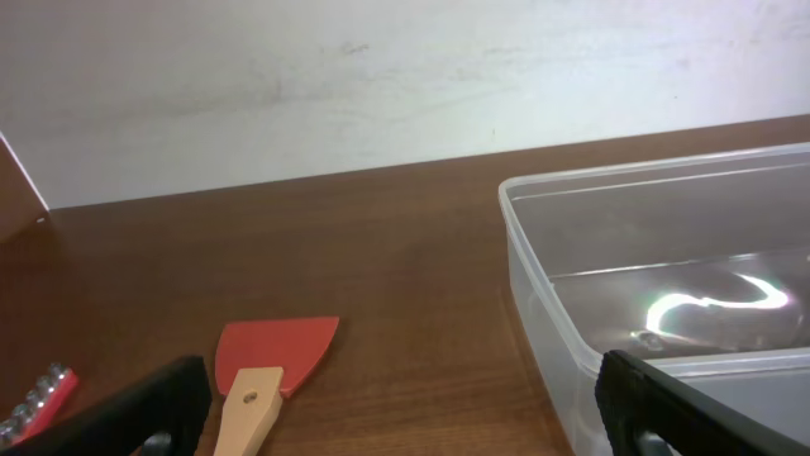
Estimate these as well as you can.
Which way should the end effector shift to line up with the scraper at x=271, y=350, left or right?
Left
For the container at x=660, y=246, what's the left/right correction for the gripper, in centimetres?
21.8 centimetres to the right
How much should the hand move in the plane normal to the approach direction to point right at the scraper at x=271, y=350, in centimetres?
10.3 centimetres to the left / 14.8 centimetres down
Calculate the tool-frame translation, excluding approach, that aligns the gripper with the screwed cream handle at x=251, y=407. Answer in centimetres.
10.2 centimetres to the left / 15.1 centimetres down
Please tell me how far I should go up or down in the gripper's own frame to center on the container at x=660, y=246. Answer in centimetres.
9.6 centimetres down
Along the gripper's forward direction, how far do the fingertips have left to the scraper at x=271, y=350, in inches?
6.6 inches
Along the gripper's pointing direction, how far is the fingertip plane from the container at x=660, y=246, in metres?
0.239 metres
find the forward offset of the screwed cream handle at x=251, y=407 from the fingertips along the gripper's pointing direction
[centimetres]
11.9 centimetres
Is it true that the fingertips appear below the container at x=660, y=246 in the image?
Yes
